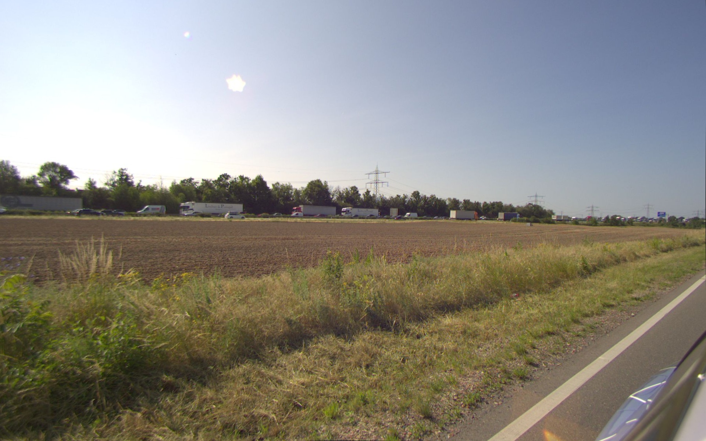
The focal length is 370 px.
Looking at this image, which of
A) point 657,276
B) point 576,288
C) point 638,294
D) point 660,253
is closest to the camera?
point 638,294

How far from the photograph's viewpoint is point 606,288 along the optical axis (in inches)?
313

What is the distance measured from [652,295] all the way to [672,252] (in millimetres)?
15145

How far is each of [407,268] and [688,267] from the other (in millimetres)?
10747

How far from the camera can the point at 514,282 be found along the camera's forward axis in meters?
8.57

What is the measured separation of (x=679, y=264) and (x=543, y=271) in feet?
23.1

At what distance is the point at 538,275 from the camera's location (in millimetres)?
8879

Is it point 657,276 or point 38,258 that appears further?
point 38,258

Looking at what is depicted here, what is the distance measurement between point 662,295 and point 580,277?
9.07ft

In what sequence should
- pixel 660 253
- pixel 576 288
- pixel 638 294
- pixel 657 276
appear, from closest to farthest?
pixel 638 294
pixel 576 288
pixel 657 276
pixel 660 253

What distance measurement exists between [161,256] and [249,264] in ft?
12.7

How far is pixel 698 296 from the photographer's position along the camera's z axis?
24.6 feet

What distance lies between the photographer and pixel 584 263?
11340 mm

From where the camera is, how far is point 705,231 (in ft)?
112

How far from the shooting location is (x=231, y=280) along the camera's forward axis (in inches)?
348

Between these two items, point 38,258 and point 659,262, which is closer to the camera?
point 38,258

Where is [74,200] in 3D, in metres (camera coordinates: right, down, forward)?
(-59.89, -3.23, 79.81)

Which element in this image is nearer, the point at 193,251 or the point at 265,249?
the point at 193,251

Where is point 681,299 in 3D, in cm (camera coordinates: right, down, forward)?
(651, 156, 713)

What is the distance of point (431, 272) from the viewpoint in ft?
27.3

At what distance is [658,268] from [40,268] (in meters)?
18.8

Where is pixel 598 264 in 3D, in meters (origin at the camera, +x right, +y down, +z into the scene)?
(8.26, 1.52, 12.04)

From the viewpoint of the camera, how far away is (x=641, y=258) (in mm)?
14876
